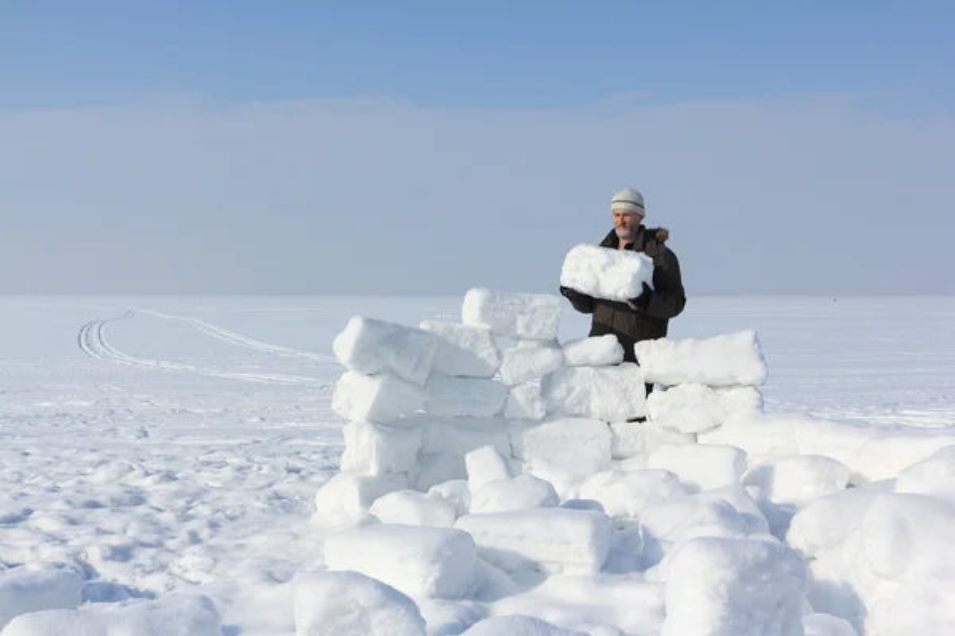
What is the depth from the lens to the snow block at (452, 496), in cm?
450.8
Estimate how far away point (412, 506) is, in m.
4.012
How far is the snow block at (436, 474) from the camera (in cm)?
523.0
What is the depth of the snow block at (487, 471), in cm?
449.6
